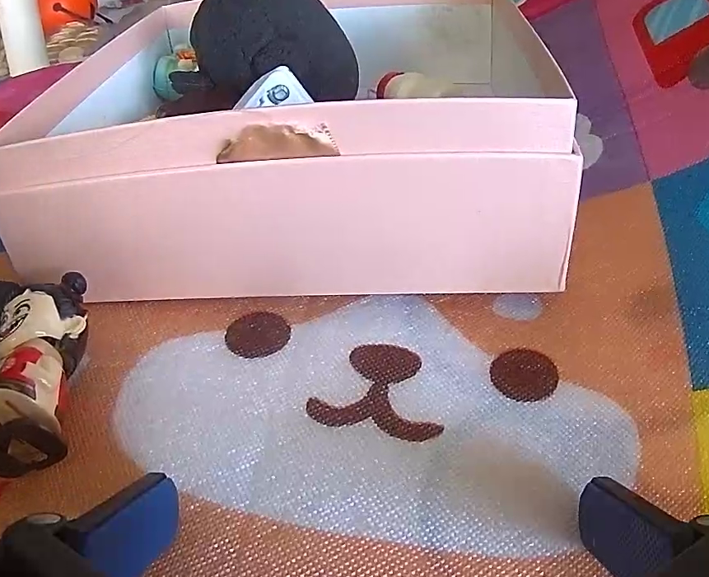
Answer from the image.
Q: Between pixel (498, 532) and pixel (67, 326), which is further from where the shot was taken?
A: Pixel (67, 326).
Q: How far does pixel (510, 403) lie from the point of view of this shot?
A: 171 mm.
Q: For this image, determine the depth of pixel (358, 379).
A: 181 mm.
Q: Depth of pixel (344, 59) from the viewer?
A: 265 mm.
